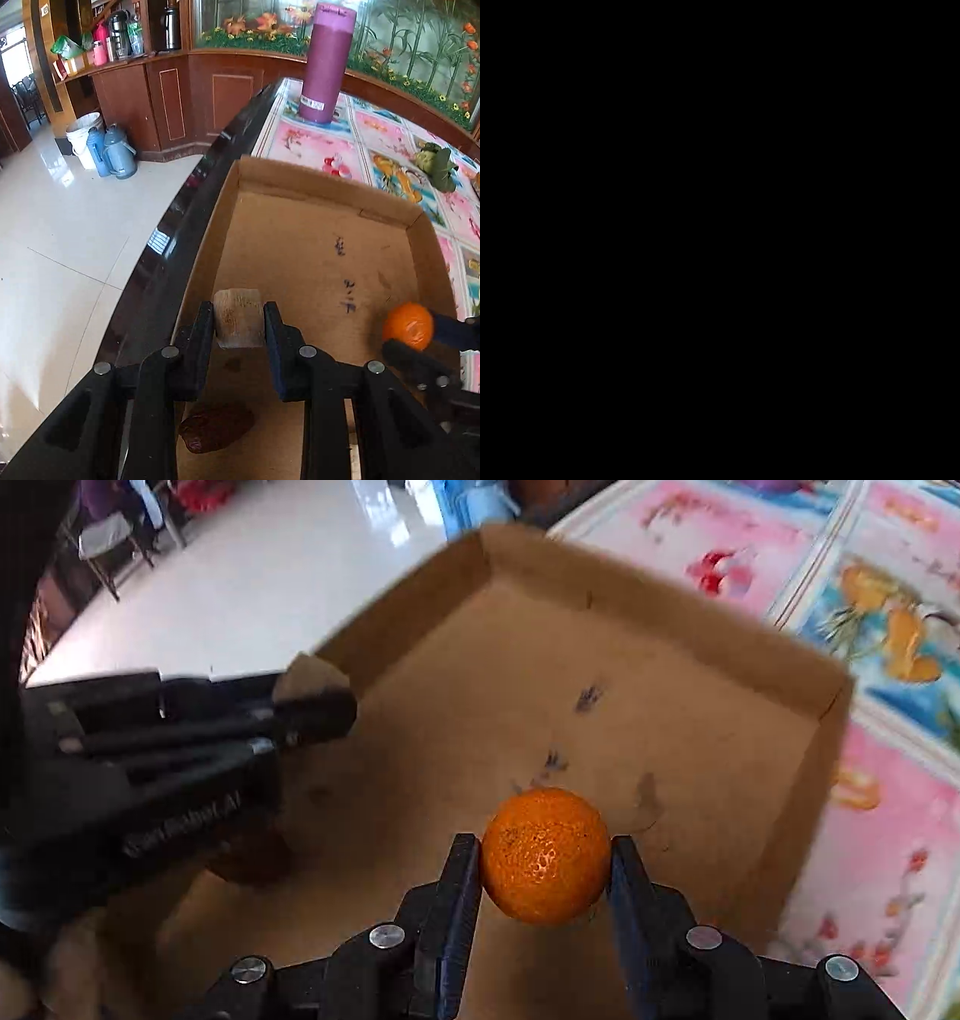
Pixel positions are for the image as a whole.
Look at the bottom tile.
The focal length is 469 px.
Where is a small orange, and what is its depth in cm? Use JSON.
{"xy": [545, 855], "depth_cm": 10.8}
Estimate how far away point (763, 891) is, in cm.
13.1
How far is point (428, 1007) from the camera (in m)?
0.066
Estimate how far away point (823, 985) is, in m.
0.061
